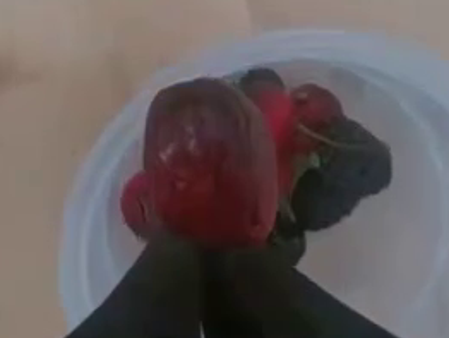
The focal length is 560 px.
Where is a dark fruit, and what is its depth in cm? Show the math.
Position in the image: (352, 175)
Edges: (292, 202), (379, 139)
Size in the image = √((379 - 292)² + (202 - 139)²) = 107 px
Actual size ≈ 3.3 cm
Depth = focal length × actual size / size in the image = 560 × 3.3 / 107 = 17.3 cm
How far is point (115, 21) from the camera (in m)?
0.193
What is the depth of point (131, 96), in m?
0.199
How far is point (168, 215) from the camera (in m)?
0.100
